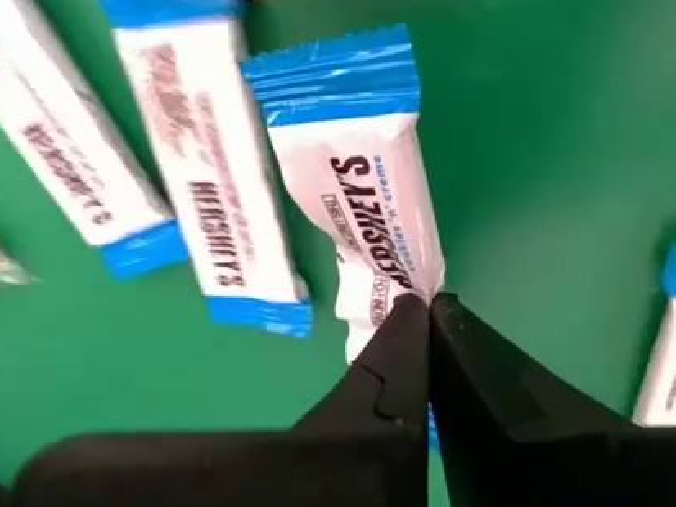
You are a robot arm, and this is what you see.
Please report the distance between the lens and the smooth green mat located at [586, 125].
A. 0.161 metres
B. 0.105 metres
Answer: B. 0.105 metres
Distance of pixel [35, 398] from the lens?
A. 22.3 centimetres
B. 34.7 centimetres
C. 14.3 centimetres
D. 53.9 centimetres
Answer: A. 22.3 centimetres
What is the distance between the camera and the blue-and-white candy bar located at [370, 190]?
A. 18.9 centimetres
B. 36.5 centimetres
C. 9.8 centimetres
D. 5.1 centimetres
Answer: C. 9.8 centimetres
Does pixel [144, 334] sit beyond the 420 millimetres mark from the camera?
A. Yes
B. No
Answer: B. No
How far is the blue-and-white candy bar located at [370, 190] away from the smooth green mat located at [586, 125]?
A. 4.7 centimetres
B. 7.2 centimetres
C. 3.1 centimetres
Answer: A. 4.7 centimetres
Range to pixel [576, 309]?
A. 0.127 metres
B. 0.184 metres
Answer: A. 0.127 metres
